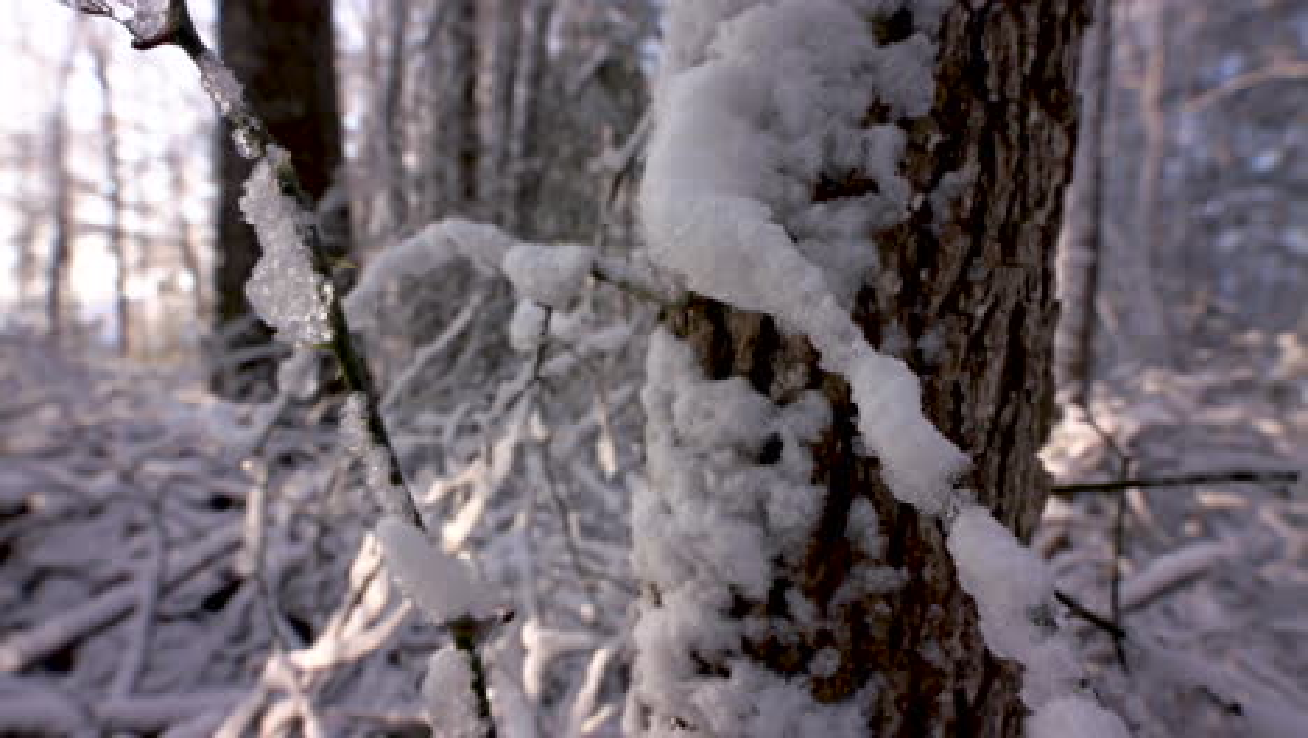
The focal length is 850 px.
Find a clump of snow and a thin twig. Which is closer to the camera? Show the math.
Clump of snow: pixel (283, 258), depth ~ 29.0 cm
Thin twig: pixel (1178, 482), depth ~ 48.9 cm
Comparison: 29.0 < 48.9
Closer to the camera: clump of snow
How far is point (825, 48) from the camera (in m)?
0.367
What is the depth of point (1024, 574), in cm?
25.2
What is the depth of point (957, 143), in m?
0.378
